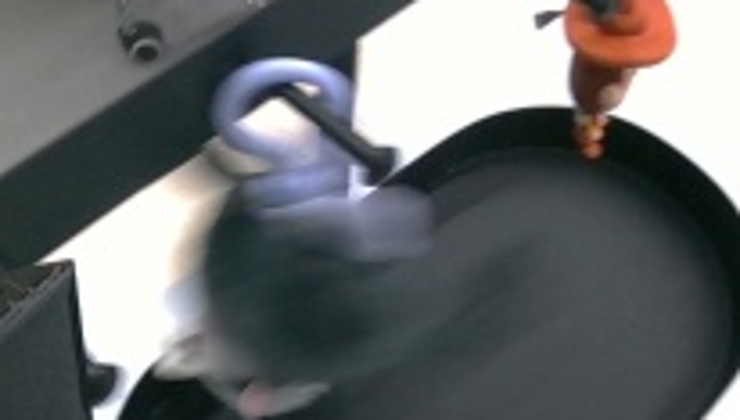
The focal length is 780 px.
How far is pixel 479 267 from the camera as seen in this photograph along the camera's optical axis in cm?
34.6

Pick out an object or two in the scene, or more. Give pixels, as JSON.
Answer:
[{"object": "black rack", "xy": [350, 134]}]

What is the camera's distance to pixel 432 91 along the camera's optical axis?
0.405 meters

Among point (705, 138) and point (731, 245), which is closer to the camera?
point (731, 245)

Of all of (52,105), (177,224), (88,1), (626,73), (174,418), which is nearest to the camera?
(626,73)

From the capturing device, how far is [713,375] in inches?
12.40

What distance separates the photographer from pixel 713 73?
0.410 m

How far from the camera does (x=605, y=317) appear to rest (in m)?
0.334

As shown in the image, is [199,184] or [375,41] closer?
[199,184]

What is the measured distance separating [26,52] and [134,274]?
1.027 metres

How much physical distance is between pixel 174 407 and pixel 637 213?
22.3cm

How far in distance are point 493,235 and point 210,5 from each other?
41.12 inches

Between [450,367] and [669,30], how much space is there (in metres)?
0.153

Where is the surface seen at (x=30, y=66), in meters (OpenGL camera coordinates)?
(-0.534, 0.225, -1.229)

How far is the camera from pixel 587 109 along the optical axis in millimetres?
282

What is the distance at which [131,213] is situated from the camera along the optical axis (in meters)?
0.380

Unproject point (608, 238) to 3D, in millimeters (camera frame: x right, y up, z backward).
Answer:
(108, -13, -355)

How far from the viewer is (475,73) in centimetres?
41.1
